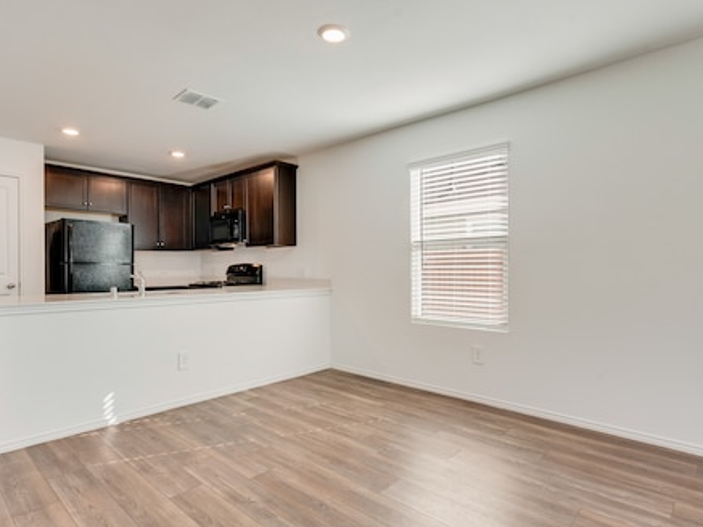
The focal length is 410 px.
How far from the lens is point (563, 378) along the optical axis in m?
3.01

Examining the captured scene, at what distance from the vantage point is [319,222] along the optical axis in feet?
15.6

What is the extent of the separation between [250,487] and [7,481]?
1.34 metres

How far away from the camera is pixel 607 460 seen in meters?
2.44

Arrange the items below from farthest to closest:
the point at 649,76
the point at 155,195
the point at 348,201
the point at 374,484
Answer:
the point at 155,195
the point at 348,201
the point at 649,76
the point at 374,484

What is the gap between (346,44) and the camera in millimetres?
2459

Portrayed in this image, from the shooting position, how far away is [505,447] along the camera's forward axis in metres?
2.61

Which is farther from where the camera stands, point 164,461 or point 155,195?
point 155,195

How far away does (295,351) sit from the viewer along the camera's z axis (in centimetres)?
432

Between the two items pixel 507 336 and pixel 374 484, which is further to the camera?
pixel 507 336

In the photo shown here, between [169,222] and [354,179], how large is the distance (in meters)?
3.04

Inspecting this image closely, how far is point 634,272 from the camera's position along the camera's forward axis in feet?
8.96

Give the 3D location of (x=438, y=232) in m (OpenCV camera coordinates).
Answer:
(0.78, -0.28, 3.73)

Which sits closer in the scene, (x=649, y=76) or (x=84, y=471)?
(x=84, y=471)

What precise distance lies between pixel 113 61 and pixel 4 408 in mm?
2328

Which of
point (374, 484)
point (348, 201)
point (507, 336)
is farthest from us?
point (348, 201)

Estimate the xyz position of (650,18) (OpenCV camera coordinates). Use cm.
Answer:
(162, -133, 229)

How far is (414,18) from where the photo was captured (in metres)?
2.22

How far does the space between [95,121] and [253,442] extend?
10.2 feet

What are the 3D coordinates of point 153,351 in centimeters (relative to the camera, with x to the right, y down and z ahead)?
(-159, 70, 321)

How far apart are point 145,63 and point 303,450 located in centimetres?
269

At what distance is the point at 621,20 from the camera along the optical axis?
2.30 m

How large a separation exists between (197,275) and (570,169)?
18.1 feet
